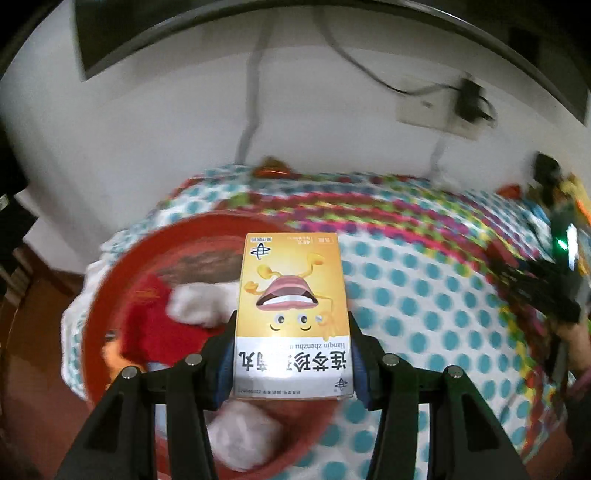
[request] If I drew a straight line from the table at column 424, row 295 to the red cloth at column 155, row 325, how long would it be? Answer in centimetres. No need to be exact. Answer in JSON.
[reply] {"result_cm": 30}
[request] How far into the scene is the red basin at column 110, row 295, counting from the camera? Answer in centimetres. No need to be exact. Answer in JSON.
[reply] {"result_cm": 24}
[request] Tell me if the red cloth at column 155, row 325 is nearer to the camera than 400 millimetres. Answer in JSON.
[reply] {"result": true}
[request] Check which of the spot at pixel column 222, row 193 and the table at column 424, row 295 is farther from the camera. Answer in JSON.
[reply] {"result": "spot at pixel column 222, row 193"}
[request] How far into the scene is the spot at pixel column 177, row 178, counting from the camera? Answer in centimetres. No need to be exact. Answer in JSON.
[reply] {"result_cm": 44}
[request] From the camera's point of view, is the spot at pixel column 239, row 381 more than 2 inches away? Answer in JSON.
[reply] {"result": true}
